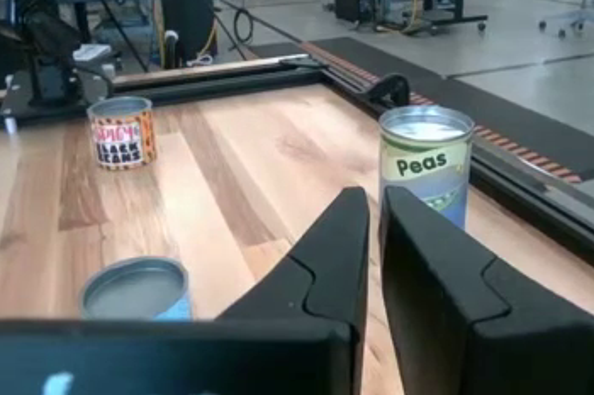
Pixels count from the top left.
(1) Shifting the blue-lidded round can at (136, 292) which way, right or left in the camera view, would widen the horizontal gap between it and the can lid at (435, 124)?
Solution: left
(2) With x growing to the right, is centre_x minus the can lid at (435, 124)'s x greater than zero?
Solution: no
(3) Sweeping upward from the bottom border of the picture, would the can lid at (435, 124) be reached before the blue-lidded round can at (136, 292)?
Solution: no
